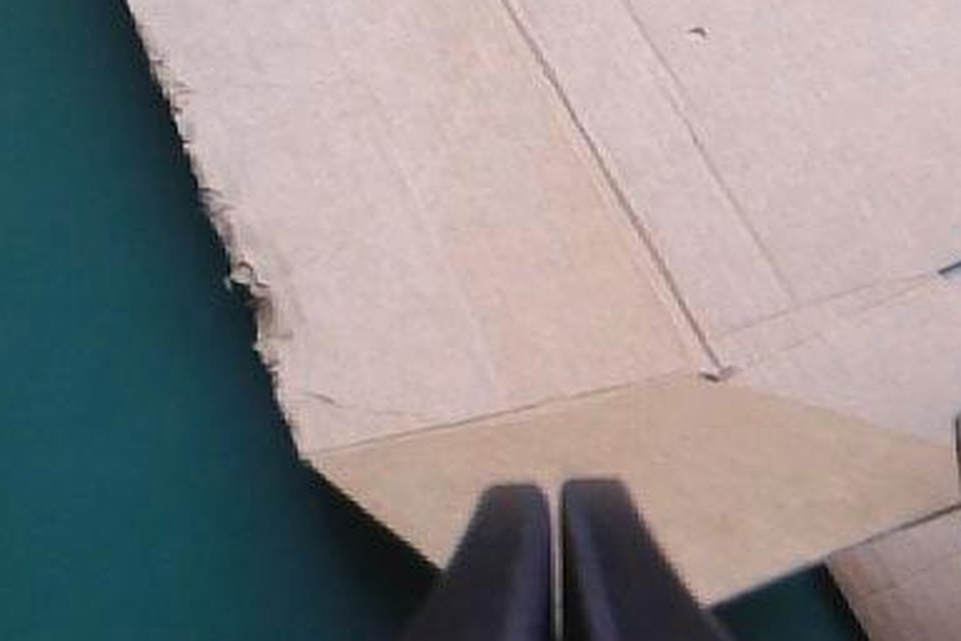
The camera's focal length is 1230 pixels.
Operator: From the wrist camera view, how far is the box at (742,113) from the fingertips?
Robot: 21.7 centimeters
